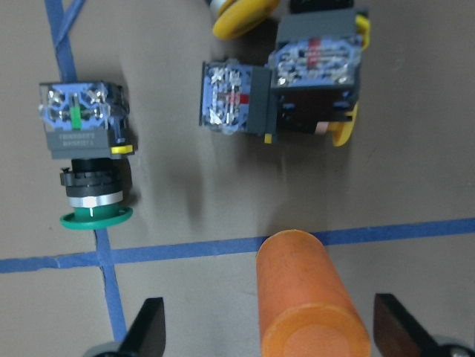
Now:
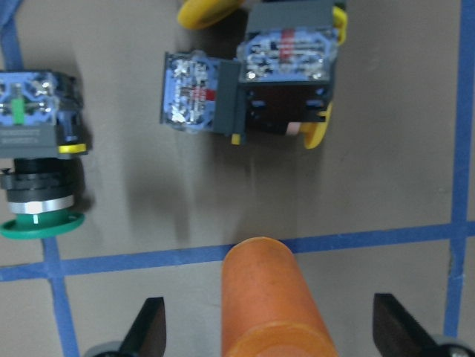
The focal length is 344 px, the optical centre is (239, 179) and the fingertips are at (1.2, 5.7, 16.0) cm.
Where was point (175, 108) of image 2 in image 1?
[212, 112]
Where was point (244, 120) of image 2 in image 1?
[275, 121]
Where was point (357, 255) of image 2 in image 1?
[386, 248]
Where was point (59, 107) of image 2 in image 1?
[110, 113]
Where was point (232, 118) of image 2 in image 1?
[264, 119]
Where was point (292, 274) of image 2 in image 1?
[323, 263]
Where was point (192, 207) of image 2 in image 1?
[227, 201]
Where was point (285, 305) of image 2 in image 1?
[318, 289]
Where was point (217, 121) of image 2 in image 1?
[251, 122]
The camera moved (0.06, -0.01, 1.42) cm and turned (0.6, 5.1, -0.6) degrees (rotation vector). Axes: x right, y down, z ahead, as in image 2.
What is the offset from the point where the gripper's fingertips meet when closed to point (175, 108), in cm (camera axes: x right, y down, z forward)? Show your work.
Match in image 1: (212, 112)
Lens distortion: small
Corrected for the turn = (212, 112) rotated by (-0.6, -5.1, 0.6) degrees = (182, 115)
Parallax in x = 182 - 175 = 7 px, too small to triangulate
Depth ≈ 15.6 cm
Right of the camera = (x - centre x) × depth / focal length = (175 - 239) × 15.6 / 344 = -2.9 cm
Down from the camera = (y - centre y) × depth / focal length = (108 - 179) × 15.6 / 344 = -3.2 cm
From the fingertips = (right, down, depth) - fingertips = (-2.9, -3.2, 15.6) - (1.2, 5.7, 16.0) = (-4.1, -8.9, -0.4) cm
Would the fingertips close on that exact spot? no
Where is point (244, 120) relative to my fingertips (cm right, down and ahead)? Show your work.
Match in image 1: (275, 121)
Lens distortion: small
Corrected for the turn = (275, 121) rotated by (-0.6, -5.1, 0.6) degrees = (245, 125)
Parallax in y = 125 - 120 = 5 px, too small to triangulate
Depth ≈ 15.5 cm
Right of the camera = (x - centre x) × depth / focal length = (244 - 239) × 15.5 / 344 = 0.2 cm
Down from the camera = (y - centre y) × depth / focal length = (120 - 179) × 15.5 / 344 = -2.7 cm
From the fingertips = (right, down, depth) - fingertips = (0.2, -2.7, 15.5) - (1.2, 5.7, 16.0) = (-1.0, -8.4, -0.5) cm
Would the fingertips close on that exact spot? no
